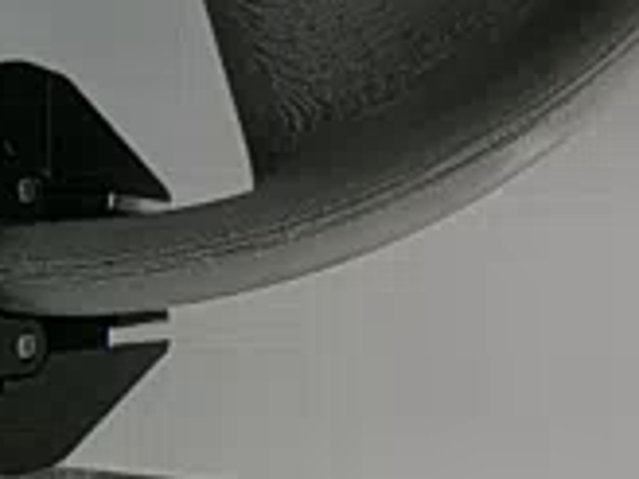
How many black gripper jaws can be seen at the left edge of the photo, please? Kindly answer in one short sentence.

Two black gripper jaws can be seen.

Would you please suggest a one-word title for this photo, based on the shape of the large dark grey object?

Curve

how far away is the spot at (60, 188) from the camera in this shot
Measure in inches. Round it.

about 5in

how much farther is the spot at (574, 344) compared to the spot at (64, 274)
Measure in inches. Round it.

about 12in

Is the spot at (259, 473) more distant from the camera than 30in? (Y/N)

N

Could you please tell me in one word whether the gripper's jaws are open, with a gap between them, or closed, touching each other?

Open

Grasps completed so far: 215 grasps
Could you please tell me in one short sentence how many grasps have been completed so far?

So far, 215 grasps have been completed.

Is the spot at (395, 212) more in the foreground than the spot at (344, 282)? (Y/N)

Y

